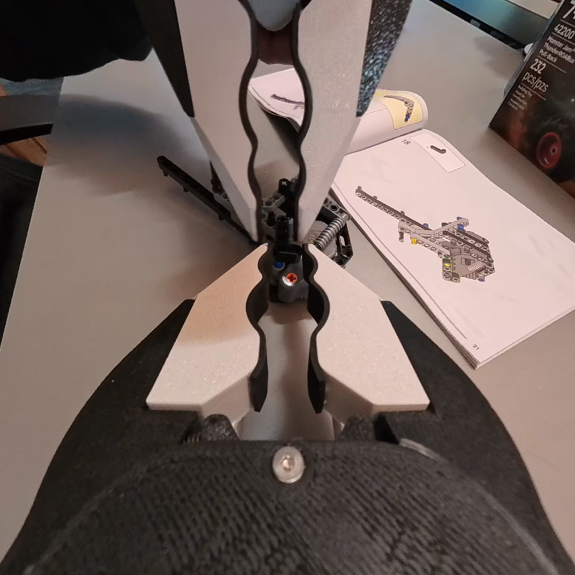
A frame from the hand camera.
Distance (the grey-and-black Lego chassis seen at <288, 284>, the black pin seen at <282, 227>) (centimeters): 3.3
nearest to cam (the grey-and-black Lego chassis seen at <288, 284>|point <495, 178>): grey-and-black Lego chassis seen at <288, 284>
the counter seen at <100, 298> z-depth (centimeters): 19.1
camera depth of the black pin seen at <282, 227> (centimeters): 16.0
depth of point <460, 340> (centimeters): 17.0
dist point <8, 63> to the counter seen at <100, 298> (centimeters): 21.4
